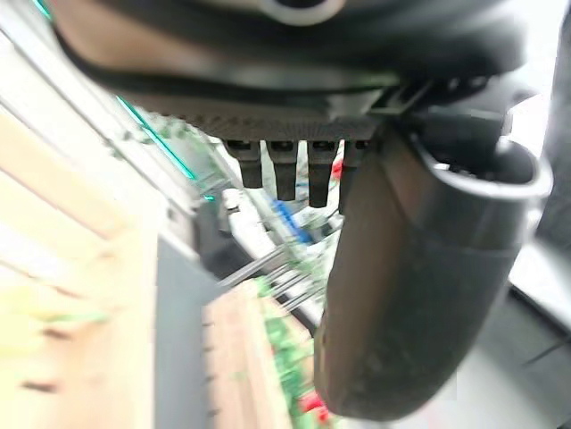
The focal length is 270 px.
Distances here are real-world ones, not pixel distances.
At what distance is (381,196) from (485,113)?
2.5cm

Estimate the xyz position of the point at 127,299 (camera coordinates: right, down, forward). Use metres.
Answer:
(-0.239, 0.104, 0.374)

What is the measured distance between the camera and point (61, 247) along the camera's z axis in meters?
0.36

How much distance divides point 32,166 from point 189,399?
1.374ft

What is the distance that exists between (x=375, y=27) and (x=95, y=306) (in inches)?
18.69

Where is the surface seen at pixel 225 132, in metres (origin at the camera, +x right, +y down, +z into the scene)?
(-0.021, -0.025, 0.075)

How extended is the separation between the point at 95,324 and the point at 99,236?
119mm

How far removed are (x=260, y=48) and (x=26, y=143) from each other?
39.5 cm

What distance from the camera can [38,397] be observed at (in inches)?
10.33

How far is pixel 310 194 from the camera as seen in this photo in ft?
0.49

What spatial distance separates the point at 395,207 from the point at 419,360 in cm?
4.6

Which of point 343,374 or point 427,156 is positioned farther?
point 343,374

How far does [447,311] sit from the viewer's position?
0.216 ft

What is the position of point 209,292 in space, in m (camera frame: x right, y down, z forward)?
(-0.257, 0.193, 0.767)

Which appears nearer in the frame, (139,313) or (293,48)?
(293,48)

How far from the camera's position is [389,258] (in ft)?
0.21

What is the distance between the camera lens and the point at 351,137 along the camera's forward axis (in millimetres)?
73

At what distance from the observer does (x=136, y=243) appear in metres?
0.41

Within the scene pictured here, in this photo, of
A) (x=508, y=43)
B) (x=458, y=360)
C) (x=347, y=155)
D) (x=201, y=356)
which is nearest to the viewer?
(x=508, y=43)

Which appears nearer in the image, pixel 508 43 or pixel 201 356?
pixel 508 43

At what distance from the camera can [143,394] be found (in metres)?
0.28

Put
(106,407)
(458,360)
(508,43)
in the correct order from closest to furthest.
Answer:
(508,43), (458,360), (106,407)

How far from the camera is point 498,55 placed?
4.7 cm
